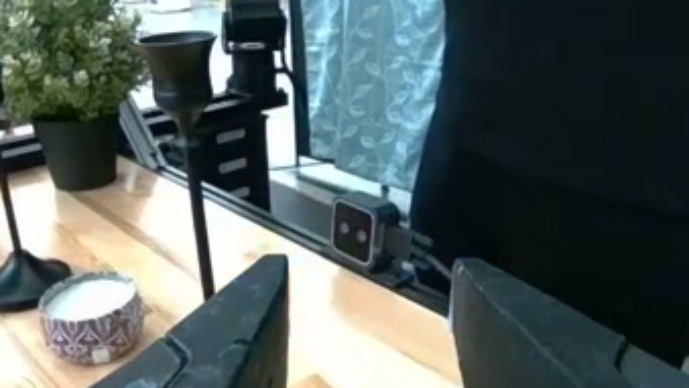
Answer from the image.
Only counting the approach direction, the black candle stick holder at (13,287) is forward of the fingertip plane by 0.329 meters.
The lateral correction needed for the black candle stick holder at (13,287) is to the left.
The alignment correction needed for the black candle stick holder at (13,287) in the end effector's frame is 0.232 meters left and 0.180 meters down.
